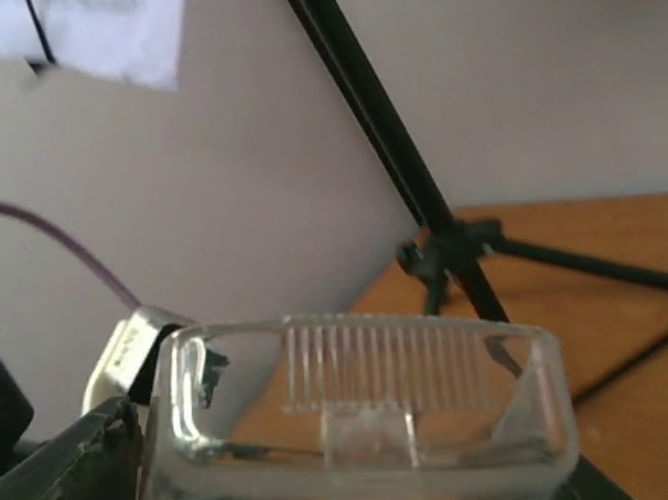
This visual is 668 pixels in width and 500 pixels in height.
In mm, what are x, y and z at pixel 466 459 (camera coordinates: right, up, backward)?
(14, -22, -63)

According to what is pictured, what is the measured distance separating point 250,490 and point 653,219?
704 mm

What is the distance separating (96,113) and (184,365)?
2.478 feet

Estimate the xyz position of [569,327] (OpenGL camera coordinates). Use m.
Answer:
(0.230, -0.075, -0.594)

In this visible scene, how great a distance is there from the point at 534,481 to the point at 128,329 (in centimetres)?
24.6

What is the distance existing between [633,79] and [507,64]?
15.0cm

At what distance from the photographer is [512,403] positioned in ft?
0.215

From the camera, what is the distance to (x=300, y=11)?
2.966ft

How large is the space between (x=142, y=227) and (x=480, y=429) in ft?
2.499

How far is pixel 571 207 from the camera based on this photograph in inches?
30.44

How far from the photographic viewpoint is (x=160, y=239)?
0.790 meters

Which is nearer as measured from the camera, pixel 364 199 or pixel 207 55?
pixel 207 55

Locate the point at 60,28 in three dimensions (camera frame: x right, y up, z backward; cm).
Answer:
(-15.7, 12.7, -32.7)

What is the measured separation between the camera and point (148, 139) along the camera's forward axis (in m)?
0.778

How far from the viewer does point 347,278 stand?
96.1 centimetres

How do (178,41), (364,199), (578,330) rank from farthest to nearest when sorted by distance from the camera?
1. (364,199)
2. (578,330)
3. (178,41)

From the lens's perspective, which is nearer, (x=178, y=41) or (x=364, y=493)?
(x=364, y=493)

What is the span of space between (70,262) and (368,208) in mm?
472

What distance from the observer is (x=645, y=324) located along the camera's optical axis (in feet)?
1.792

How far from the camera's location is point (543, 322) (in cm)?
62.0

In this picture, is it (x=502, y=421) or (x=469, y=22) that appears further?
(x=469, y=22)

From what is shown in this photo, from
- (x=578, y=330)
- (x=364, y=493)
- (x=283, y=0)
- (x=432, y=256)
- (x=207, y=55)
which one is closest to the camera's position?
(x=364, y=493)

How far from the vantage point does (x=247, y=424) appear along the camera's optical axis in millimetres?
63
